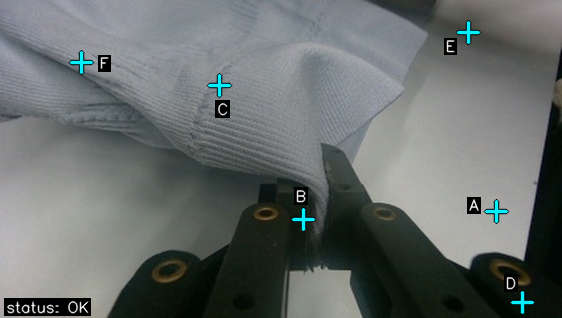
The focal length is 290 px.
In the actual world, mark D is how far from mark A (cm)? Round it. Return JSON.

{"answer_cm": 13}

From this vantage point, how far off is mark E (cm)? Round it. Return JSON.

{"answer_cm": 23}

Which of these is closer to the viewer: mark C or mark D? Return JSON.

{"answer": "mark D"}

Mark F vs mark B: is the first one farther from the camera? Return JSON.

{"answer": true}

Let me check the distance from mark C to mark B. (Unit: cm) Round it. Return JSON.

{"answer_cm": 5}

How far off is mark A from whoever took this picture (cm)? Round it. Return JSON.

{"answer_cm": 16}

